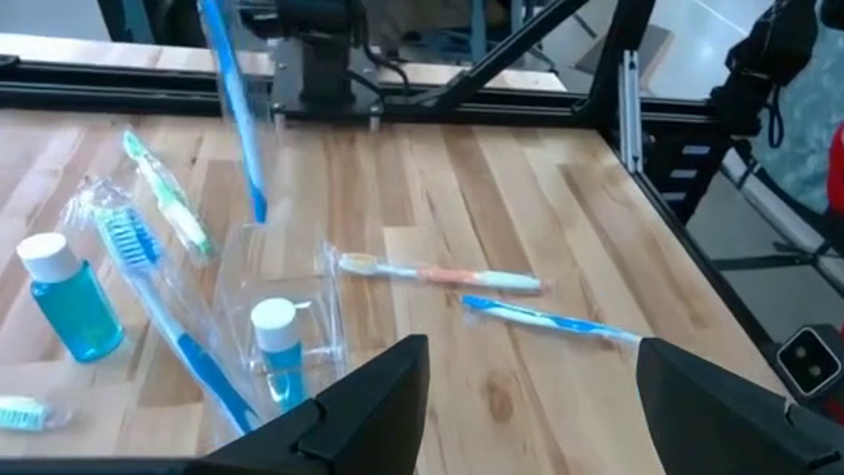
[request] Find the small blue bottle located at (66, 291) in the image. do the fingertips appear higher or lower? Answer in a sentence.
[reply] In the image, the fingertips appear lower than the small blue bottle located at (66, 291).
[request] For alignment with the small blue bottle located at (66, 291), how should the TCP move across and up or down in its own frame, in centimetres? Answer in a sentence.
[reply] The alignment correction needed for the small blue bottle located at (66, 291) in the tool frame is 26.5 centimetres to the left and 5.1 centimetres down.
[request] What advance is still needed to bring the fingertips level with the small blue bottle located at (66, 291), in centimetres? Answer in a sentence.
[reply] The approach-axis offset between the TCP and the small blue bottle located at (66, 291) is 17.7 centimetres.
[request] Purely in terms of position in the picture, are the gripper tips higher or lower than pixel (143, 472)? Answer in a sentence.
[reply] In the picture, the gripper tips appear higher than pixel (143, 472).
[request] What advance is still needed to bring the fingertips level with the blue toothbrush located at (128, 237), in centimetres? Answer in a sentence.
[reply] The approach-axis offset between the TCP and the blue toothbrush located at (128, 237) is 10.6 centimetres.
